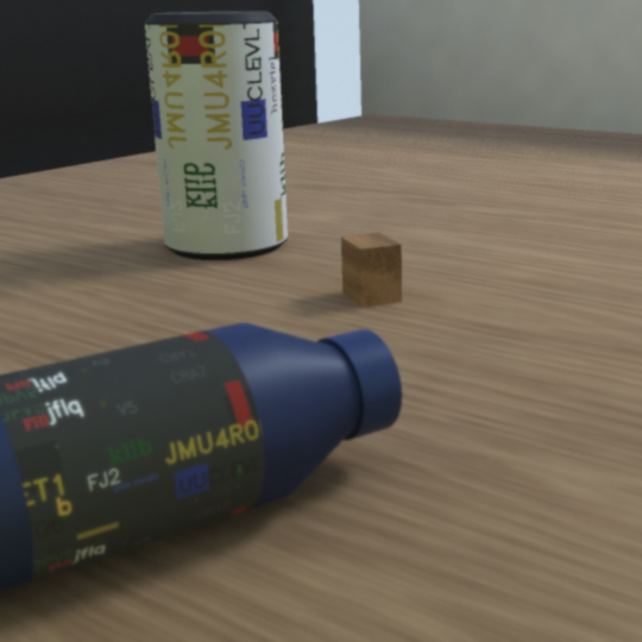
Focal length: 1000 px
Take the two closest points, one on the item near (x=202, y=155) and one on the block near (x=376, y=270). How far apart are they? 78 mm
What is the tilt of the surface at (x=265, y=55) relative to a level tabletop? 90 deg
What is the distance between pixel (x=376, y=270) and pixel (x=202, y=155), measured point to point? 122 mm
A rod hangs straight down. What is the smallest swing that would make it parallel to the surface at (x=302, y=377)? 34 deg
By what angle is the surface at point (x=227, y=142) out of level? 90 deg
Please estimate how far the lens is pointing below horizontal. 18 deg
